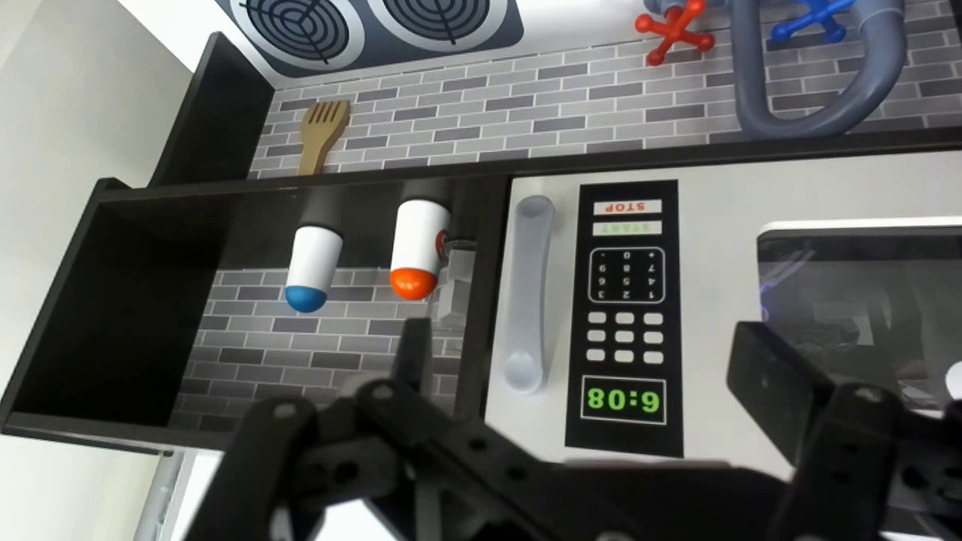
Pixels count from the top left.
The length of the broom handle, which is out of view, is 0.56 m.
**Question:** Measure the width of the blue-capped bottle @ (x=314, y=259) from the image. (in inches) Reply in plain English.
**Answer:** Something like 1.2 inches.

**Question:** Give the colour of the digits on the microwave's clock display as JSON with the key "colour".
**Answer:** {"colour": "green"}

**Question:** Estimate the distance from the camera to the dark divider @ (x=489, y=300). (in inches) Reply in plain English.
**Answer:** It's roughly 10.8 inches from the lens.

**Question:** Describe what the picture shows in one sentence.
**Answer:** A black robot gripper is in front of an upside-down view of a play kitchen with a microwave, a dark shelf holding two white bottles, a wooden fork, a grey tap and a hob.

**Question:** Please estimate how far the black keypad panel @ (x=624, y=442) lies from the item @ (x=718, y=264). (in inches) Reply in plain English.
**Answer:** I'd say 3.6 inches.

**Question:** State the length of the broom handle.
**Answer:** 0.56 m

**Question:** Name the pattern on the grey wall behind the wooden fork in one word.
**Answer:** Brick

